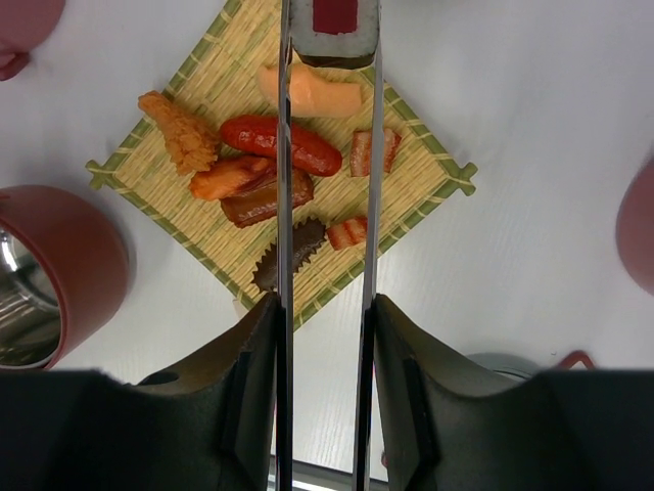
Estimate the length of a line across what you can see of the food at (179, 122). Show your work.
Actual size ≈ 6.4 cm
Edge pixels: (163, 95), (207, 170)
Apparent size = √((207 - 163)² + (170 - 95)²) = 87 px
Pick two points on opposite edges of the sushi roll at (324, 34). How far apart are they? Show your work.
Actual size ≈ 4.0 cm
Edge pixels: (291, 34), (378, 34)
Apparent size = 378 - 291 = 87 px
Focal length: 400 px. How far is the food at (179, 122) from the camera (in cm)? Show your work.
Depth = focal length · actual size / apparent size = 400 · 6.4 / 87 = 29.4 cm
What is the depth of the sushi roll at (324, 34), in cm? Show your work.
Depth = focal length · actual size / apparent size = 400 · 4.0 / 87 = 18.4 cm
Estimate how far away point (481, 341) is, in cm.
35.1
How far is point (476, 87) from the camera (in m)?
0.29
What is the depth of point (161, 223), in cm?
33.7
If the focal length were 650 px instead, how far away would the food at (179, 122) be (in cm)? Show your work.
Depth = focal length · actual size / apparent size = 650 · 6.4 / 87 = 47.8 cm
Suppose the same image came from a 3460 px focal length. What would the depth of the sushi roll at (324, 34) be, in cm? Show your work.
Depth = focal length · actual size / apparent size = 3460 · 4.0 / 87 = 159.1 cm
